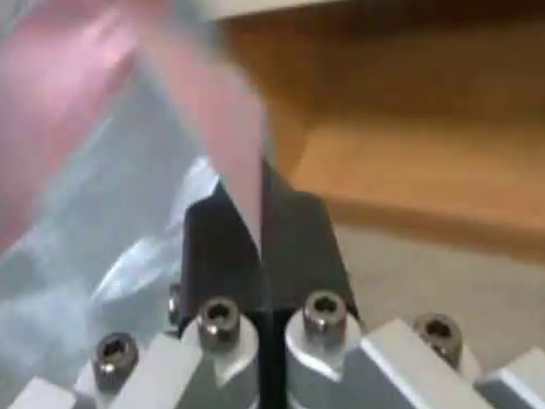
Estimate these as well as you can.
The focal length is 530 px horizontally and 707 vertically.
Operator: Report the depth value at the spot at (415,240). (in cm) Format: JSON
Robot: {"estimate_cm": 62.2}
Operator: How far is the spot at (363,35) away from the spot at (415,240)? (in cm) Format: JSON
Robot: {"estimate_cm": 22.3}
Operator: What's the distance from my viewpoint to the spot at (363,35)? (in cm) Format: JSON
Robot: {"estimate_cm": 71.7}
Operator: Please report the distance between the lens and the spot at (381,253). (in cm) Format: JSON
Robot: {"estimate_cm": 63.7}
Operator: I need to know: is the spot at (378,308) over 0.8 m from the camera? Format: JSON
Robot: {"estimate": false}
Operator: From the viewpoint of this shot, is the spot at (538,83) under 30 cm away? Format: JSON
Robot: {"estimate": false}
